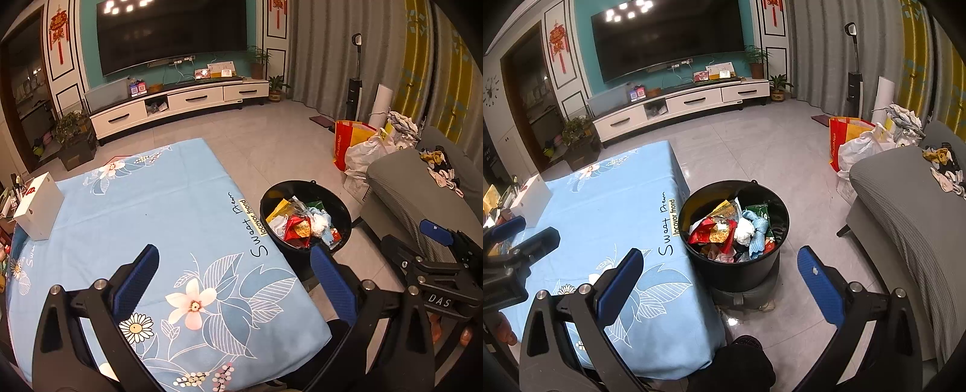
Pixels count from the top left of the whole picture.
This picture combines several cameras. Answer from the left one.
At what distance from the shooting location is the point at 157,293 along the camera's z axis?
0.901 ft

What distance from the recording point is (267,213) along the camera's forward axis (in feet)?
1.52

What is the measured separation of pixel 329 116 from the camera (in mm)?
1982

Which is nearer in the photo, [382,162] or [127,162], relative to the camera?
[127,162]

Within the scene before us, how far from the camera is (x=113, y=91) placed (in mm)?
1337

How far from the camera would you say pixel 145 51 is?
4.335 ft

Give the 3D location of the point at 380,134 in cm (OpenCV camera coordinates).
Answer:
(90.3, -36.7, 83.9)

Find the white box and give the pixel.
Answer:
(37, 206)

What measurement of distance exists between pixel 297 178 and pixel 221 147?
625mm

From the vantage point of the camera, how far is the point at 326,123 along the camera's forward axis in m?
1.80

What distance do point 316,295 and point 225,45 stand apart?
7.823ft

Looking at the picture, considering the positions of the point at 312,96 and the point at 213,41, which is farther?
the point at 312,96

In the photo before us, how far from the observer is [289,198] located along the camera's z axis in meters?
0.50

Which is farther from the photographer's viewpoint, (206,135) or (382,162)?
(206,135)

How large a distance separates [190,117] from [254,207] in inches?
56.16

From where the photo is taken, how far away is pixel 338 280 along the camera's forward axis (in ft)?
0.23

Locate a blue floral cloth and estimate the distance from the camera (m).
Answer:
[169,211], 0.411 m

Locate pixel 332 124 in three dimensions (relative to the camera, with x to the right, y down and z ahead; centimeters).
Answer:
(110.8, -77.3, 176.3)

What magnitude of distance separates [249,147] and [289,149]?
312mm
